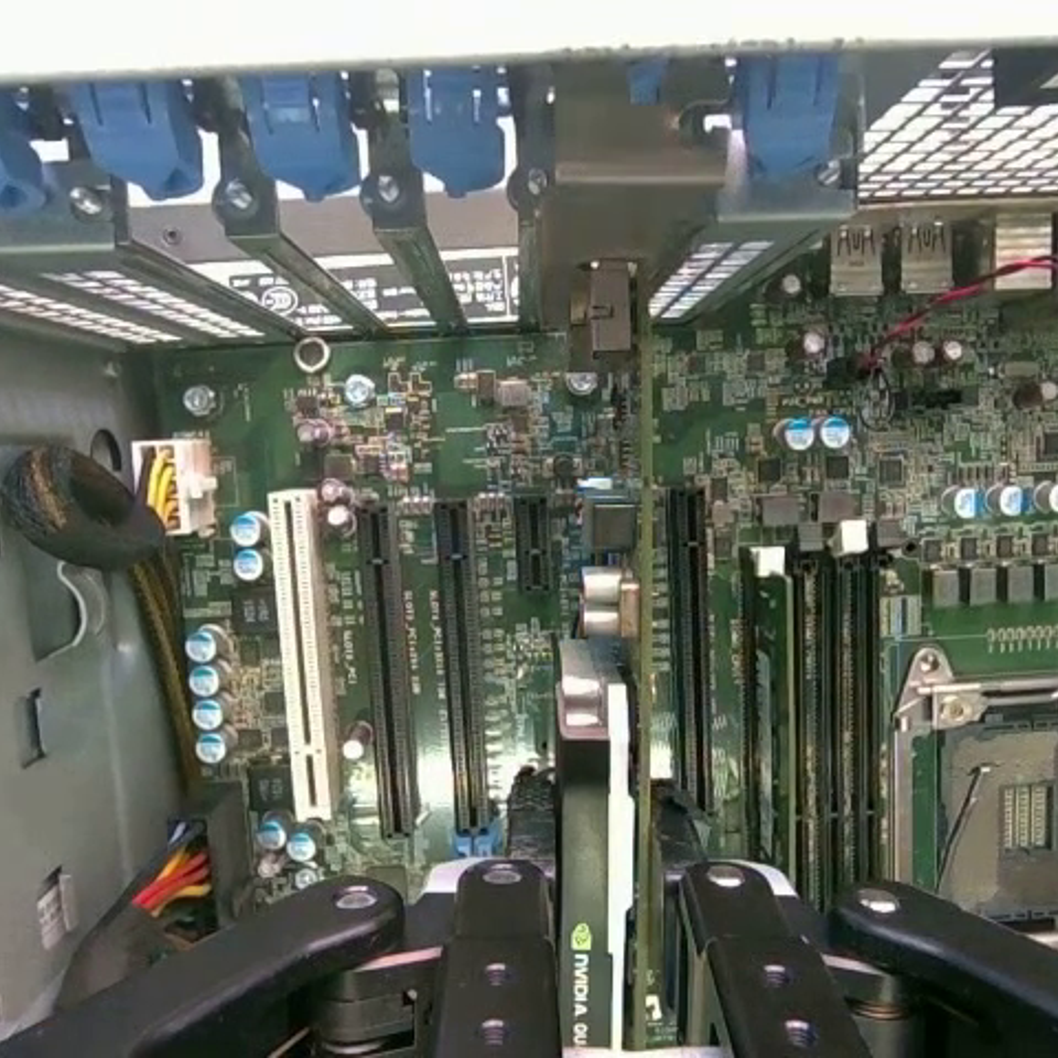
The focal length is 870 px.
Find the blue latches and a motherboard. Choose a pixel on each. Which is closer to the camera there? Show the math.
Blue latches: pixel (303, 122), depth: about 10.4 cm
Motherboard: pixel (909, 441), depth: about 23.4 cm
Comparison: 10.4 < 23.4
Closer: blue latches
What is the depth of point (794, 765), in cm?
22.5
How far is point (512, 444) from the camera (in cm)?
23.1
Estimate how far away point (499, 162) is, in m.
0.11
